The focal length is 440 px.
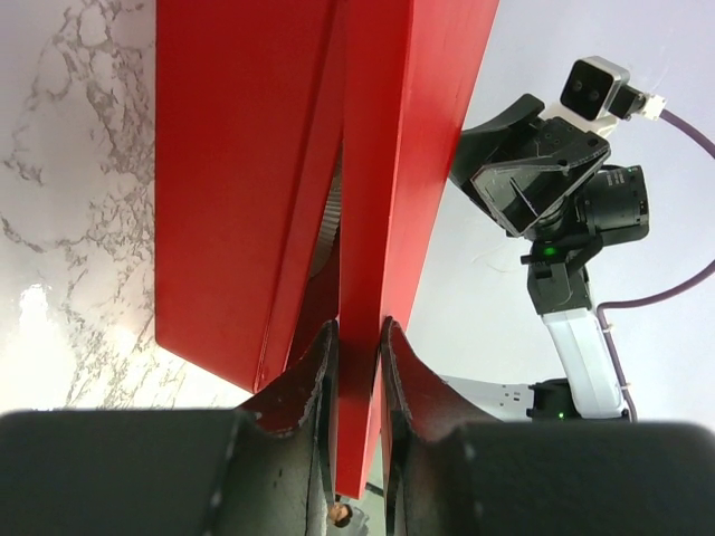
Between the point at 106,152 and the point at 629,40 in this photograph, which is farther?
the point at 629,40

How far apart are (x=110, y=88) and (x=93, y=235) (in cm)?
4.7

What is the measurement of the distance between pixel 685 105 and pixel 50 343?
863mm

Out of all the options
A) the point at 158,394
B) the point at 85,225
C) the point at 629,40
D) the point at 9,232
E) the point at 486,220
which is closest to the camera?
the point at 9,232

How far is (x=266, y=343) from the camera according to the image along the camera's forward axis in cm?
17.6

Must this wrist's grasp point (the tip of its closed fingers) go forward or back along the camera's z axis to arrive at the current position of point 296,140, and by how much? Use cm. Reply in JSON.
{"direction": "back", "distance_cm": 1.8}

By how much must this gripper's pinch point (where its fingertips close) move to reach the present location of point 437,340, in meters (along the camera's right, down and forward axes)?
(0.172, 0.144, 0.867)

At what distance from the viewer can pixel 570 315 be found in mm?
488

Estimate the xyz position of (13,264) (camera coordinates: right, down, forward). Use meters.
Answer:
(-0.096, -0.002, 0.119)

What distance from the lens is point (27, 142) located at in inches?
4.29

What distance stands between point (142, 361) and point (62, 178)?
0.108 meters

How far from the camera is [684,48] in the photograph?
65.5 centimetres

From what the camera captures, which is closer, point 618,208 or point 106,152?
point 106,152

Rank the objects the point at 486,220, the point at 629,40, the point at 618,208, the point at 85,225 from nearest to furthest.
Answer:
the point at 85,225 < the point at 618,208 < the point at 629,40 < the point at 486,220

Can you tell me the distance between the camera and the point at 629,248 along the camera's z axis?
0.801 meters

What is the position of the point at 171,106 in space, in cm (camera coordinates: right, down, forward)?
(-6.3, -5.4, 14.3)

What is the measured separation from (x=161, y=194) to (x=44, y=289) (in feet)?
0.165

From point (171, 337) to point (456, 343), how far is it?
2.850 feet

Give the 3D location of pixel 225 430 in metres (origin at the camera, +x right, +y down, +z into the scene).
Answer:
(-0.011, 0.012, 0.034)

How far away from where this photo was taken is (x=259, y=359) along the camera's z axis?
0.180m

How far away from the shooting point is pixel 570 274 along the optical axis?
45.4 centimetres

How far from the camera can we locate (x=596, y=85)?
0.364 metres

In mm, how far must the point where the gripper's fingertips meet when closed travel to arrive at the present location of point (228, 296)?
58

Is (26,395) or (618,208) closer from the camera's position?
(26,395)

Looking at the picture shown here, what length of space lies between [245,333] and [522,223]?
261mm

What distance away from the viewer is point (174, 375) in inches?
9.50

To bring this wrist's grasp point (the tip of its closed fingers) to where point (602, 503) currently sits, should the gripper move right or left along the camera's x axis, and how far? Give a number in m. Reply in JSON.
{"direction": "right", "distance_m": 0.018}
